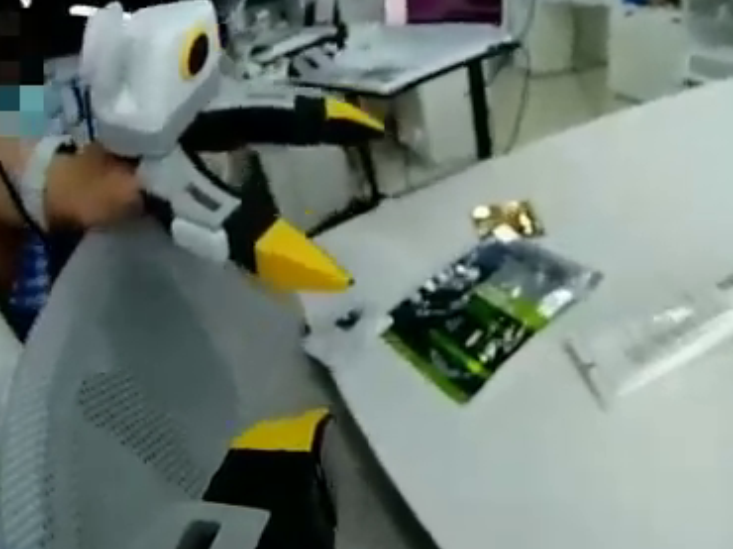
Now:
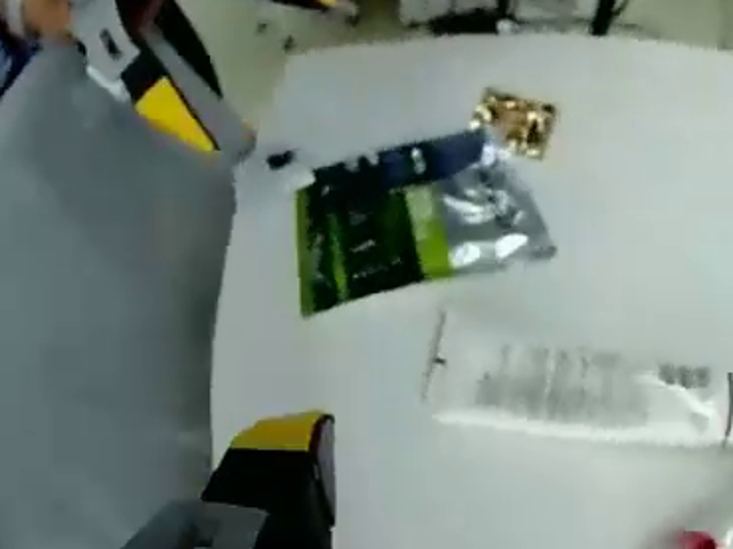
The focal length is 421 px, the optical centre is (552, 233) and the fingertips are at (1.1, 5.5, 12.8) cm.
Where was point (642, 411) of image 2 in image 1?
[727, 307]
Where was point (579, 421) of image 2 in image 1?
[699, 335]
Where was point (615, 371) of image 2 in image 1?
[695, 300]
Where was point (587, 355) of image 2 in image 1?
[671, 306]
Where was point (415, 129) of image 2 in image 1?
[439, 259]
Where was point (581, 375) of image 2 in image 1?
[678, 313]
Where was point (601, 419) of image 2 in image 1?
[710, 324]
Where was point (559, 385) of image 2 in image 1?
[672, 324]
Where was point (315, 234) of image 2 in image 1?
[428, 351]
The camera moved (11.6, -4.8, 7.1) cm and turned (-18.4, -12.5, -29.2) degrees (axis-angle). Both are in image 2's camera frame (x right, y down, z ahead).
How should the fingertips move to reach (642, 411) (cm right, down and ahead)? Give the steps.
Match in image 1: (727, 307)
Lens distortion: large, but it mostly cancels out here
Corrected for the turn = (727, 307) rotated by (18.4, 12.5, 29.2) degrees = (803, 283)
Disparity in x = 803 - 642 = 161 px
Pixels from centre = 803 - 552 = 251 px
Depth = (focal length * move right - pixels from centre * move ahead) / disparity = (421 * 11.6 - 251 * 7.1) / 161 = (4883.6 - 1782.1) / 161 = 3101.5 / 161 = 19.3 cm
Right of the camera ≈ 4.5 cm
Down from the camera ≈ 8.8 cm
Offset = (right, down, depth) - fingertips = (4.5, 8.8, 19.3) - (1.1, 5.5, 12.8) = (3.4, 3.3, 6.5) cm
Between the fingers? no
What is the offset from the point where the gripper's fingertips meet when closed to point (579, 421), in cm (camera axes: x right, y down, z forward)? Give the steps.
Match in image 1: (699, 335)
Lens distortion: small
Corrected for the turn = (699, 335) rotated by (18.4, 12.5, 29.2) degrees = (757, 290)
Disparity in x = 757 - 579 = 178 px
Pixels from centre = 757 - 552 = 205 px
Depth = (focal length * move right - pixels from centre * move ahead) / disparity = (421 * 11.6 - 205 * 7.1) / 178 = (4883.6 - 1455.5) / 178 = 3428.1 / 178 = 19.3 cm
Right of the camera ≈ 1.3 cm
Down from the camera ≈ 9.2 cm
Offset = (right, down, depth) - fingertips = (1.3, 9.2, 19.3) - (1.1, 5.5, 12.8) = (0.2, 3.7, 6.5) cm
Between the fingers? no
